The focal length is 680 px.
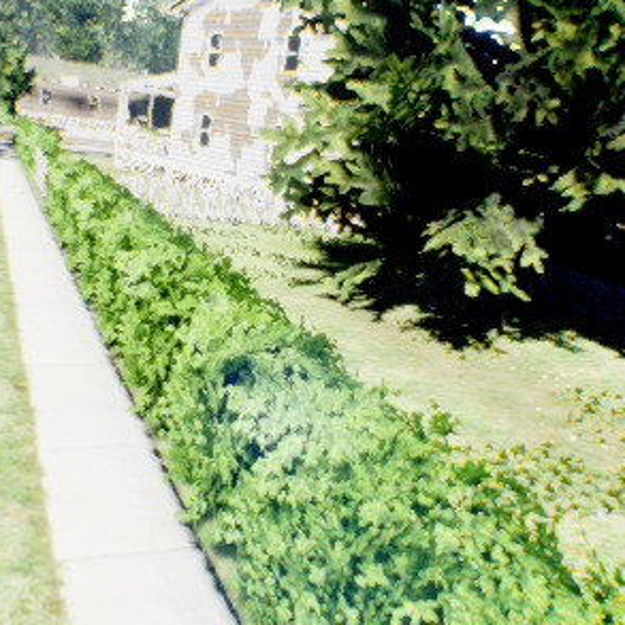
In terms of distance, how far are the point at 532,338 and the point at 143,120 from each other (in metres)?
61.4

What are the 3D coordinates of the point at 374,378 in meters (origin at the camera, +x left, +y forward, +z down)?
(-0.89, 10.58, 0.97)

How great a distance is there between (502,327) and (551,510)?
7.79 m

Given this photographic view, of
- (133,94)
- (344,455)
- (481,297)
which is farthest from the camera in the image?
(133,94)

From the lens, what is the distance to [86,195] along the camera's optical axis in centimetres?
1204

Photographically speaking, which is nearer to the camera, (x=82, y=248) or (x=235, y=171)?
(x=82, y=248)

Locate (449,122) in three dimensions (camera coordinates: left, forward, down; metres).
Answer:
(-2.14, 11.13, -3.09)

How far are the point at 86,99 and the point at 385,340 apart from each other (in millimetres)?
66483

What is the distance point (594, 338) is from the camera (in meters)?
15.5

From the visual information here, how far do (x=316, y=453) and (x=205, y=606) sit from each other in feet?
5.59

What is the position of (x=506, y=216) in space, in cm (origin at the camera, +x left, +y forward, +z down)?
(-342, 1262, -177)

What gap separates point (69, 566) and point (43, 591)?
33 centimetres

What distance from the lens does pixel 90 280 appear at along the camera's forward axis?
11804 millimetres

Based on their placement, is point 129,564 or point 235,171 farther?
point 235,171

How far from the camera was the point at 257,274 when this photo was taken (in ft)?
52.6

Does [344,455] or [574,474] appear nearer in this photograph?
[344,455]

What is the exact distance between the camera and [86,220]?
11484mm

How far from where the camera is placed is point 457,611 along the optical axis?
2.94 meters

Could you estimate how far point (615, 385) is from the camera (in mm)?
12398

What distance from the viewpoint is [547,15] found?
11.9 meters

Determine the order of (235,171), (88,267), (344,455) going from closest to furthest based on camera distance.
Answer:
1. (344,455)
2. (88,267)
3. (235,171)

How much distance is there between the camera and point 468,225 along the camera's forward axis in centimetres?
1199

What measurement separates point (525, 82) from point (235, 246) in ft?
33.1
